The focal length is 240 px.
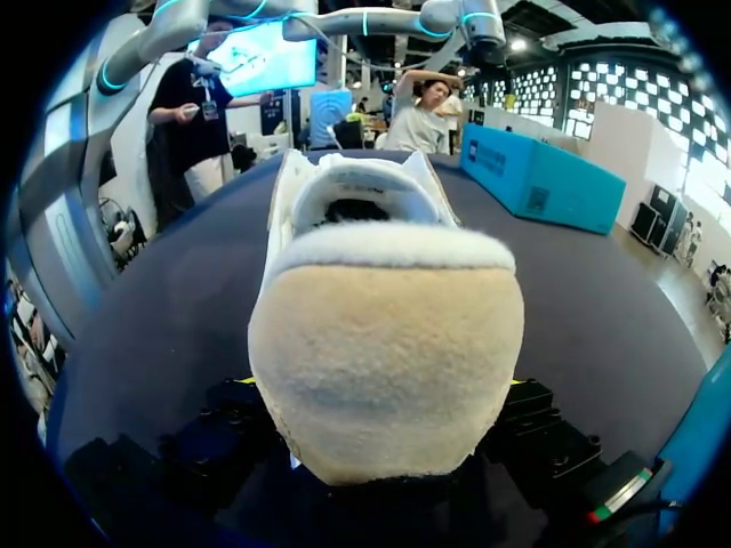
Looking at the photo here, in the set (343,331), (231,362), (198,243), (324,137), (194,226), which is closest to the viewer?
(343,331)

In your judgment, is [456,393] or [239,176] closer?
[456,393]

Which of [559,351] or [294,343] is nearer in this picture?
[294,343]

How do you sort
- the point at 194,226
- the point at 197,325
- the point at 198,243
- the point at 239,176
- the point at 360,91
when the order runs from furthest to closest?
the point at 360,91 > the point at 239,176 > the point at 194,226 > the point at 198,243 > the point at 197,325

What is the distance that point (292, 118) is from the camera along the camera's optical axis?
3463mm

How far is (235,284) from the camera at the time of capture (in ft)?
0.664

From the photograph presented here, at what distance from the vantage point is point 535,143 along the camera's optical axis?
10.73 inches

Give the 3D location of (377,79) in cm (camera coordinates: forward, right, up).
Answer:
(410.5, -9.4, 464.3)

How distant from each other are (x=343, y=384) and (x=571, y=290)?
27.9 centimetres

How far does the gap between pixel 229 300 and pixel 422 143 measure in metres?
1.479

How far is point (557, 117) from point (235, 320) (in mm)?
7227

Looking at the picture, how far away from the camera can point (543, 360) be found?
0.483 feet

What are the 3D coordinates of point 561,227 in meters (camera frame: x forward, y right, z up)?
(0.349, 0.335, 0.099)

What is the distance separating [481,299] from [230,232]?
0.342 m

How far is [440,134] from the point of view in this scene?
1318 mm

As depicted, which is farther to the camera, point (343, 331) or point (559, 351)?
point (559, 351)

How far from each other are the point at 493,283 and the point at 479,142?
567mm

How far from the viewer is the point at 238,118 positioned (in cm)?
296.6

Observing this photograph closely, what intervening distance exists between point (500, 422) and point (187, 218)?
519 mm

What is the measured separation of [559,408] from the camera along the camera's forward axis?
11.4 centimetres

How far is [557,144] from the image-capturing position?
13.368 ft

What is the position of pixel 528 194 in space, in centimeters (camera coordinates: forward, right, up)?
(32.9, 24.5, 14.4)

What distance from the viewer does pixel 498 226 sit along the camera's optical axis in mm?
320
